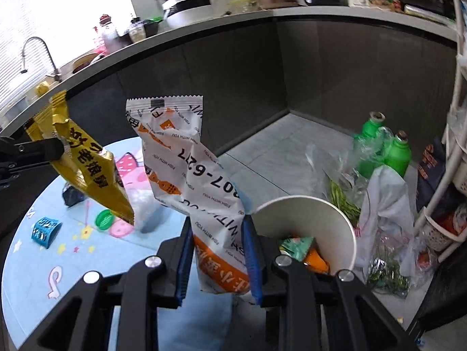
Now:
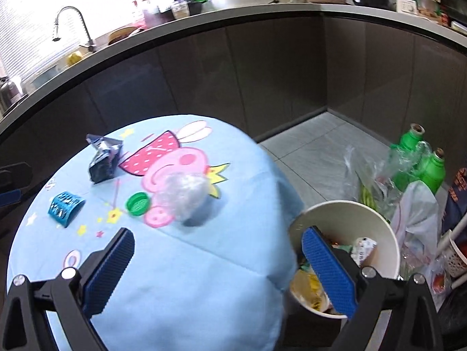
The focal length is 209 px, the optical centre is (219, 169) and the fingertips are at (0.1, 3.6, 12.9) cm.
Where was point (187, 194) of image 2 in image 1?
[138, 205]
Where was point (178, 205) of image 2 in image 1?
[134, 216]
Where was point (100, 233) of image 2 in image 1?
[76, 248]
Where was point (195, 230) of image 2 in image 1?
[150, 235]
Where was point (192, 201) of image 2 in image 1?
[143, 211]
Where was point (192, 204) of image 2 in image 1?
[144, 213]
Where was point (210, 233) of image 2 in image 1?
[161, 236]
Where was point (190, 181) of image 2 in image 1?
[140, 194]
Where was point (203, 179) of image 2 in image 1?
[151, 192]
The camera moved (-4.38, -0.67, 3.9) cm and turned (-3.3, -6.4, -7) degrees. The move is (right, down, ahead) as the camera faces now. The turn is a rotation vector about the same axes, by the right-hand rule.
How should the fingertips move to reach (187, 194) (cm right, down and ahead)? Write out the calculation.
In image 1: (138, 205)
Lens distortion: too large to triangulate
Depth by eye ≈ 22.5 cm
Right of the camera = (x - centre x) × depth / focal length = (187 - 219) × 22.5 / 209 = -3.4 cm
Down from the camera = (y - centre y) × depth / focal length = (194 - 169) × 22.5 / 209 = 2.7 cm
From the fingertips = (right, down, depth) - fingertips = (-3.4, 2.7, 22.5) - (0.1, 3.6, 12.9) = (-3.5, -0.9, 9.6) cm
Between the fingers? no
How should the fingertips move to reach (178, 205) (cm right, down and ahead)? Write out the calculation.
In image 1: (134, 216)
Lens distortion: too large to triangulate
Depth by eye ≈ 22.7 cm
Right of the camera = (x - centre x) × depth / focal length = (178 - 219) × 22.7 / 209 = -4.5 cm
Down from the camera = (y - centre y) × depth / focal length = (205 - 169) × 22.7 / 209 = 3.9 cm
From the fingertips = (right, down, depth) - fingertips = (-4.5, 3.9, 22.7) - (0.1, 3.6, 12.9) = (-4.6, 0.3, 9.8) cm
Between the fingers? no
